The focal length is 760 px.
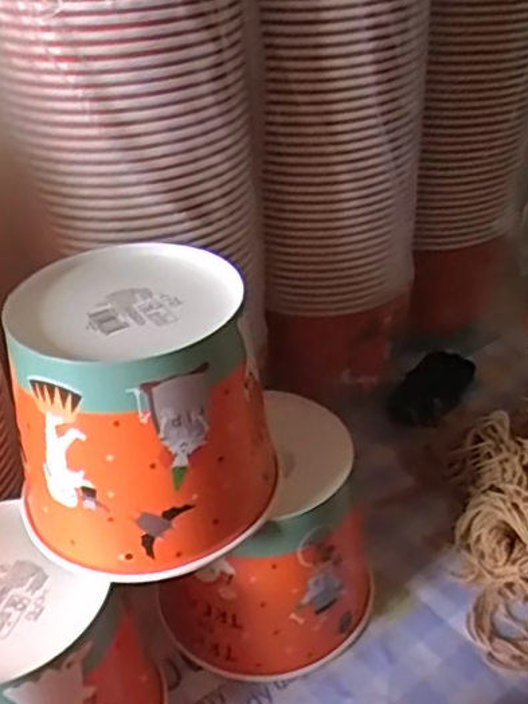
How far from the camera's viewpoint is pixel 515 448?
0.60 meters

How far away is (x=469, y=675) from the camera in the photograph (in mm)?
518

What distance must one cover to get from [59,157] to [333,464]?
0.857ft

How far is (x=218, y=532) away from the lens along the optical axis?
0.43m

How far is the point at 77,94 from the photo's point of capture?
1.439 ft

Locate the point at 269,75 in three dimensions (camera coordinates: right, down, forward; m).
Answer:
(0.004, -0.197, 0.541)

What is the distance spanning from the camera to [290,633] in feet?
1.67

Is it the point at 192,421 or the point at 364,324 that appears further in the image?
the point at 364,324

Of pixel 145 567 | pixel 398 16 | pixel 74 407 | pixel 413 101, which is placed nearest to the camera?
pixel 74 407

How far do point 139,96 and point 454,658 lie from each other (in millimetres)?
424

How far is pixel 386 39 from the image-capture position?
531 mm

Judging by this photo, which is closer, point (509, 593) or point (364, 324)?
point (509, 593)

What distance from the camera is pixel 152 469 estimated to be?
39.4cm

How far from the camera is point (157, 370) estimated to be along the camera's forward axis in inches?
14.68

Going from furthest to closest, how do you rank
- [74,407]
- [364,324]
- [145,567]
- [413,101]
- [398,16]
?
[364,324] → [413,101] → [398,16] → [145,567] → [74,407]

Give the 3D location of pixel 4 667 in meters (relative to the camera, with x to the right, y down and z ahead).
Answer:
(-0.134, 0.163, 0.393)

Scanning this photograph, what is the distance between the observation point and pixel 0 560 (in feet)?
1.49

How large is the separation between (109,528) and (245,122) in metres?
0.27

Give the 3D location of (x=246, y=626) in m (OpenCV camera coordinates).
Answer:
(-0.012, 0.181, 0.503)

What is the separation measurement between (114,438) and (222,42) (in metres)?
0.25

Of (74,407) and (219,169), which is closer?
(74,407)

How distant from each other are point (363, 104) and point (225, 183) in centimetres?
12.4

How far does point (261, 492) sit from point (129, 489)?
0.299ft
